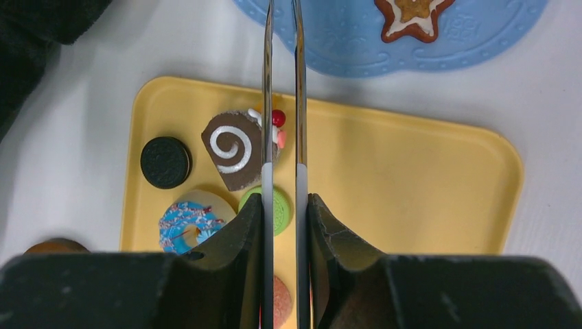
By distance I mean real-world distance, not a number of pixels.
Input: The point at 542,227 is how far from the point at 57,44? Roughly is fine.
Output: 443 millimetres
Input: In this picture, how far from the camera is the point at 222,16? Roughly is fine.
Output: 246 millimetres
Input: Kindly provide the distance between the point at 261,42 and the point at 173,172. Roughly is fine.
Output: 132 millimetres
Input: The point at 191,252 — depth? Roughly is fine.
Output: 76 millimetres
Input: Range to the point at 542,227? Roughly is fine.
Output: 209 millimetres
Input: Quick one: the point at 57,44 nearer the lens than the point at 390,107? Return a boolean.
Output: false
